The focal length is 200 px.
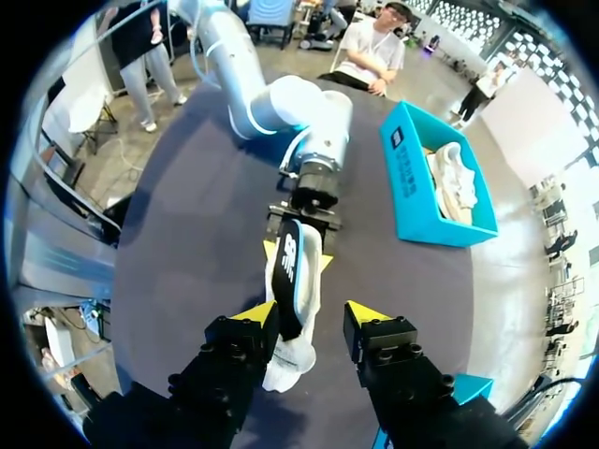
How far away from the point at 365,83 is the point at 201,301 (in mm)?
1469

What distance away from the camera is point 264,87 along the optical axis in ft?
0.969

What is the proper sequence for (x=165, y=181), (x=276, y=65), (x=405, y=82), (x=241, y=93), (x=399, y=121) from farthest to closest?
1. (x=405, y=82)
2. (x=276, y=65)
3. (x=399, y=121)
4. (x=165, y=181)
5. (x=241, y=93)

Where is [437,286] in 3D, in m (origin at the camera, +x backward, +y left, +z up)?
(-0.422, -0.323, -0.147)

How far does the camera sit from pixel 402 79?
2455 mm

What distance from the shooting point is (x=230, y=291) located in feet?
1.058

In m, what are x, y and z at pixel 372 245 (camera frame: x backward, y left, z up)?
(-0.413, -0.128, -0.034)

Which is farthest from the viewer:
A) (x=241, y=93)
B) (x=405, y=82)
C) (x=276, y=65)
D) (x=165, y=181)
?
(x=405, y=82)

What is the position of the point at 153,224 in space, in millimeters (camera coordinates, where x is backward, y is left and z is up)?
(-318, 336, 11)

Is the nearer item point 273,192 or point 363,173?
point 273,192

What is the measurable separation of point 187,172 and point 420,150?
20.59 inches

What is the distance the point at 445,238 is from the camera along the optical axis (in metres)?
0.403

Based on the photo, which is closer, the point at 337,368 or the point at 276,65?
the point at 337,368

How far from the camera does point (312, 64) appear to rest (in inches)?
76.42

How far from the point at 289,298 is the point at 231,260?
0.520 ft

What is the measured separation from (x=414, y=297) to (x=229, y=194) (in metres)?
0.470

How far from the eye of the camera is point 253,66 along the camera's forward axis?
277 mm

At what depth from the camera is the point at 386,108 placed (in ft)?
2.010

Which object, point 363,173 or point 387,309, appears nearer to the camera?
point 387,309

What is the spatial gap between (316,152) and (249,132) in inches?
6.00

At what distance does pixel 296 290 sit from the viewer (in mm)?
239

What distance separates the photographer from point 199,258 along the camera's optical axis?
32.6cm

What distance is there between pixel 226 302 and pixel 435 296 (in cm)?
48.1
